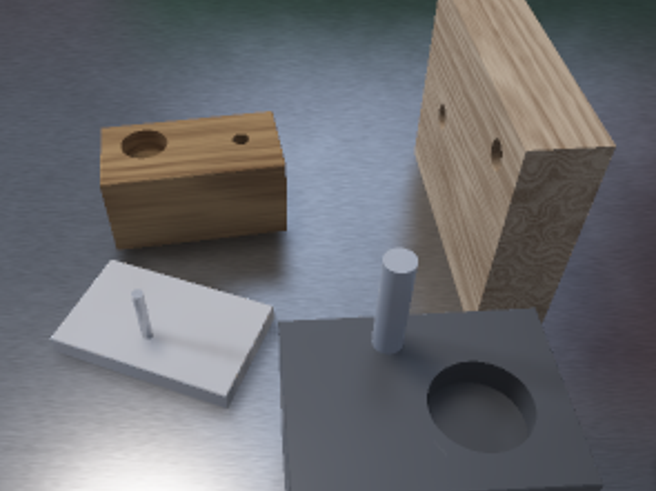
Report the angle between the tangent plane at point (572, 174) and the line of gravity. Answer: about 0°
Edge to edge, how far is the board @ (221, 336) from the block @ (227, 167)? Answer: about 16 mm
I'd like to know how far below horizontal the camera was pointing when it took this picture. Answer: about 44°
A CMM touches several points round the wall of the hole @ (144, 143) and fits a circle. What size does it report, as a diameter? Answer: about 24 mm
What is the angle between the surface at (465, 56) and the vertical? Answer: about 1°
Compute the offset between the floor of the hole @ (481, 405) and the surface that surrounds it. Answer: about 12 mm
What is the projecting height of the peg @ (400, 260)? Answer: about 39 mm
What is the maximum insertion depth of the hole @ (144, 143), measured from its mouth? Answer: about 12 mm
